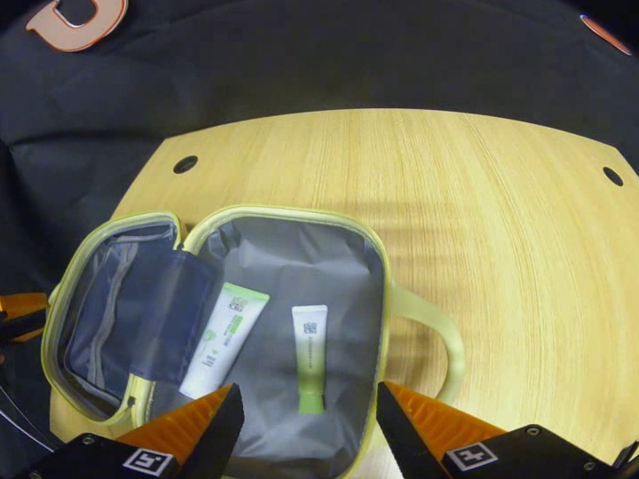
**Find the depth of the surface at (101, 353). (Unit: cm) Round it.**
The surface at (101, 353) sits about 26 cm away.

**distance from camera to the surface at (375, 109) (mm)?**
Maybe 507 mm.

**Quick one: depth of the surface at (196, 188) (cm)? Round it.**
Close to 46 cm.

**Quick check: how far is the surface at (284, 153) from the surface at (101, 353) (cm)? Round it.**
approx 44 cm

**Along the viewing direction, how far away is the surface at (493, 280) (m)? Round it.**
It's about 0.29 m away.

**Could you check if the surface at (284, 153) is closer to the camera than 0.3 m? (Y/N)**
N

